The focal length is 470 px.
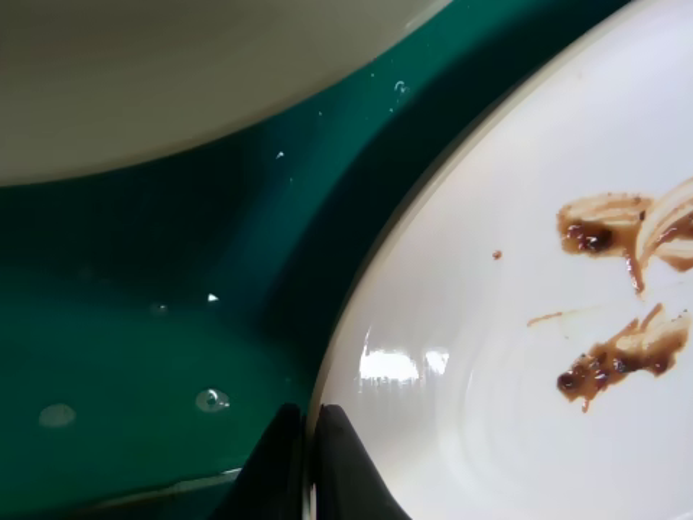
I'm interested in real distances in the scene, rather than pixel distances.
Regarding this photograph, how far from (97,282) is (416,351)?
0.066 metres

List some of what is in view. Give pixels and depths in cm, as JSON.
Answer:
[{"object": "plate", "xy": [569, 360], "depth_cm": 11.2}]

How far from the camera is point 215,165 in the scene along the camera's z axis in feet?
0.265

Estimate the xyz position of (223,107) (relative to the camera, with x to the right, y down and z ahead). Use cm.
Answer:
(-1.9, -2.3, 7.0)

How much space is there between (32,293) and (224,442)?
0.193 feet

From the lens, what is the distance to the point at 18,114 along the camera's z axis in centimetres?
6.2

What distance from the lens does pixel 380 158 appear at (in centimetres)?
8.7

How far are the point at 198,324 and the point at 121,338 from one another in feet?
0.053

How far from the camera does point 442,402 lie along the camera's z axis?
0.107 metres

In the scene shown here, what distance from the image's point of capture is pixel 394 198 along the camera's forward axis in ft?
0.302

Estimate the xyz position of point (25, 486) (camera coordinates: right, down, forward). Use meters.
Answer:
(-0.080, 0.056, 0.109)

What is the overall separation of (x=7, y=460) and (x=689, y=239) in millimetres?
163

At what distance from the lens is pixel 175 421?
110 mm

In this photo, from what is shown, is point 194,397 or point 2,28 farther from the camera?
point 194,397

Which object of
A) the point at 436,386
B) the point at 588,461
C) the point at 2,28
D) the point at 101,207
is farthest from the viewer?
the point at 588,461

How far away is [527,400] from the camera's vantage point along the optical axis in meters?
0.114

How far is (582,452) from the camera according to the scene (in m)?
0.130

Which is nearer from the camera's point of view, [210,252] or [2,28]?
[2,28]
